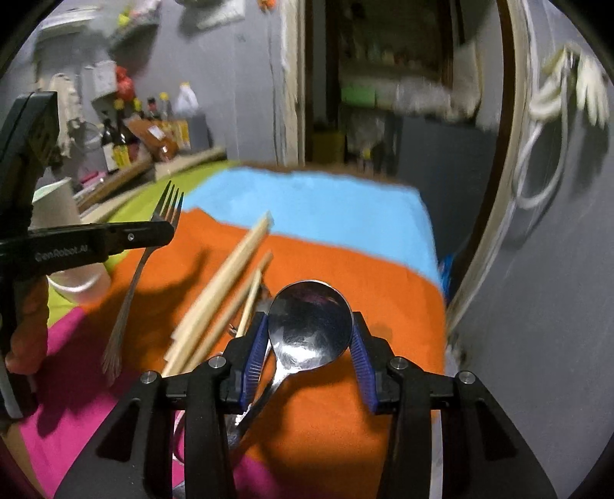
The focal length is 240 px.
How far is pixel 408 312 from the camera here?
0.17m

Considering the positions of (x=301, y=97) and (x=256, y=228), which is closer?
(x=256, y=228)

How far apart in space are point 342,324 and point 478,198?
116.1cm

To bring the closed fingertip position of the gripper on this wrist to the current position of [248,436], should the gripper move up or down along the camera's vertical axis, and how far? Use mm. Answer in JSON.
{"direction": "down", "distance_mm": 65}

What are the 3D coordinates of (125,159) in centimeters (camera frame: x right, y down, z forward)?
(-60.6, -32.7, 57.8)

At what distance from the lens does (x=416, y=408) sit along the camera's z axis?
2.04 inches

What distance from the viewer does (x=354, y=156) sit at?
1.72 meters

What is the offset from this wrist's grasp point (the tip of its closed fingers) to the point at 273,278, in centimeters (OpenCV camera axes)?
(-2.9, -1.7, 7.7)

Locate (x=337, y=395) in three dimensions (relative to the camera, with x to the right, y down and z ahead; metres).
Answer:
(0.020, 0.084, 0.125)

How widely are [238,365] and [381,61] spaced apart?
2.02 m

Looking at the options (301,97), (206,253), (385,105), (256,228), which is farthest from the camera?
(385,105)

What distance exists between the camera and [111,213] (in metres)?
0.35

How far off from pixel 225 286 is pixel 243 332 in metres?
0.05

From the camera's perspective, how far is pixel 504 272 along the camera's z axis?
63.3 cm

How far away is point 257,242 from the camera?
243 millimetres

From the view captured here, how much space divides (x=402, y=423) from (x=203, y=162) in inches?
29.13

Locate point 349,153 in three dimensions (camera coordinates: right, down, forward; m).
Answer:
(0.356, -0.818, 1.735)

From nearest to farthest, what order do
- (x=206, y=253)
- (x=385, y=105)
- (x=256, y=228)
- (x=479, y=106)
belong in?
(x=206, y=253), (x=256, y=228), (x=479, y=106), (x=385, y=105)

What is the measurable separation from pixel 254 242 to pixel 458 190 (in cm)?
104.0

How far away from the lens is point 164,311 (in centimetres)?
17.4

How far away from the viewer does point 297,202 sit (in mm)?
307

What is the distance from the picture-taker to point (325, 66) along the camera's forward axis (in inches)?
53.07

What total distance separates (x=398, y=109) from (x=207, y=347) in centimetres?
117.1

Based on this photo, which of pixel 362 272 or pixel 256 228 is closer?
pixel 362 272

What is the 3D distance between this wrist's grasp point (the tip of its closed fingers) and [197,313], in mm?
95

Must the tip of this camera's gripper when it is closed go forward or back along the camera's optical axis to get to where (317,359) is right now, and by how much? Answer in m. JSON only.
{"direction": "back", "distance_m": 0.026}

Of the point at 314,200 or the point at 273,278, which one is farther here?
the point at 314,200
